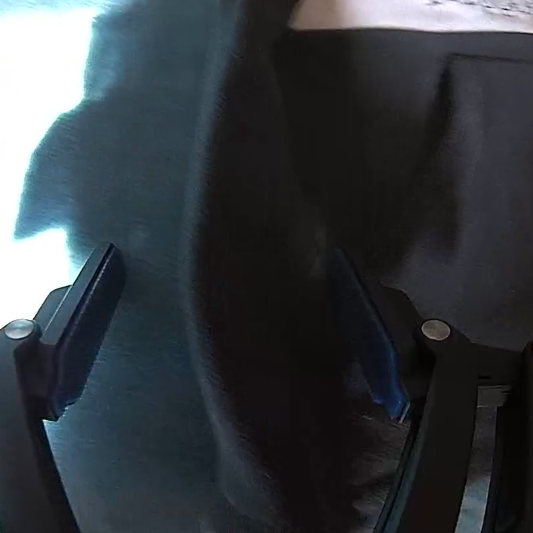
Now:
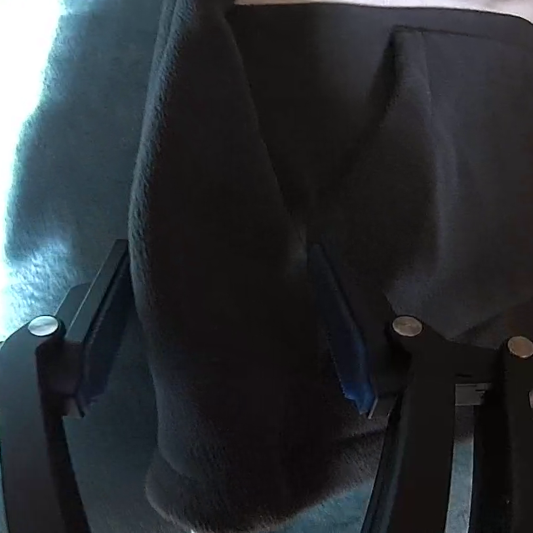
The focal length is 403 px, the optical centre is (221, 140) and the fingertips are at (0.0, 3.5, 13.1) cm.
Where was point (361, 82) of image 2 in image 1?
[414, 116]
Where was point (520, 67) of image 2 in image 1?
out of view
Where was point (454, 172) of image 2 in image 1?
[506, 206]
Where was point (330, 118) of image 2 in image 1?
[387, 153]
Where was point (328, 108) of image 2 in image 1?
[385, 142]
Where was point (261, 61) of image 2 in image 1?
[316, 92]
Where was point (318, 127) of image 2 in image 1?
[375, 162]
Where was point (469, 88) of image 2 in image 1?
[520, 117]
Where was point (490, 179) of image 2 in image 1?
out of view
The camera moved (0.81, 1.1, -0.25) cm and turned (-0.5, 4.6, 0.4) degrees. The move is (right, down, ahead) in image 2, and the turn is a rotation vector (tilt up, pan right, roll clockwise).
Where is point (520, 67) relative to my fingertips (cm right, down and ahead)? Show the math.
In image 1: out of view, so can't triangulate
Depth ~ 17.6 cm
Right of the camera ~ 16.6 cm
Down from the camera ~ -4.1 cm
Offset = (right, down, depth) - fingertips = (16.6, -4.1, 17.6) - (0.0, 3.5, 13.1) = (16.6, -7.6, 4.5) cm
Between the fingers? no
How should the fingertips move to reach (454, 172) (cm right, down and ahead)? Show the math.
In image 1: (506, 206)
Lens distortion: too large to triangulate
Depth ~ 13.8 cm
Right of the camera ~ 9.1 cm
Down from the camera ~ 1.3 cm
Offset = (right, down, depth) - fingertips = (9.1, 1.3, 13.8) - (0.0, 3.5, 13.1) = (9.1, -2.2, 0.7) cm
Between the fingers? no
